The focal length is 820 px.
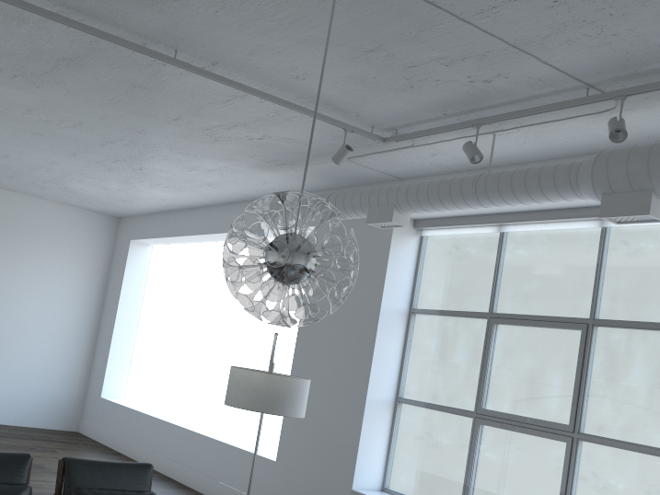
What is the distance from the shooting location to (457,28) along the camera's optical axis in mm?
3960

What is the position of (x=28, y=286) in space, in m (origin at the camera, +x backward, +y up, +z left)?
(-11.31, -0.55, 4.27)

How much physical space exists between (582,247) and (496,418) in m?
13.0

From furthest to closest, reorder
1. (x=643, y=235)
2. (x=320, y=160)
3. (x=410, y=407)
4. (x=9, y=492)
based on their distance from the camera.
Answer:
(x=643, y=235) → (x=410, y=407) → (x=320, y=160) → (x=9, y=492)

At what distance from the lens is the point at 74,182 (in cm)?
973

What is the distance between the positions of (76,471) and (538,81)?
11.9ft

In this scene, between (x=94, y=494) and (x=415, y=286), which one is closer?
(x=94, y=494)

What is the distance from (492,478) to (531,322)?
418 inches

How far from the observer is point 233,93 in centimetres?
543

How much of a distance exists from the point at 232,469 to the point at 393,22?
5.52 meters

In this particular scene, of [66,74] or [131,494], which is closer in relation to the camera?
[131,494]

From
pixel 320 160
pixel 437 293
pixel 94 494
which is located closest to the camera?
pixel 94 494

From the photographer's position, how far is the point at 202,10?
165 inches

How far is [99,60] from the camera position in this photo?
5.17 meters

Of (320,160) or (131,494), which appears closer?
(131,494)

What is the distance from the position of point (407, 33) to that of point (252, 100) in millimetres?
1690

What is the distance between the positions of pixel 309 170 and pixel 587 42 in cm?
362

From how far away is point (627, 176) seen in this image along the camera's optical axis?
14.5ft

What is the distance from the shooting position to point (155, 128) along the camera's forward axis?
6627 mm

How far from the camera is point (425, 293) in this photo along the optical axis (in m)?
15.8

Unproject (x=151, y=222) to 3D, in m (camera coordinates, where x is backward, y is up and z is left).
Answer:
(-11.17, 0.35, 2.47)

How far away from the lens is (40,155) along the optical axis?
27.6ft

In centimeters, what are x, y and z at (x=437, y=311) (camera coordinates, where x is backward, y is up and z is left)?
(-683, -53, -89)
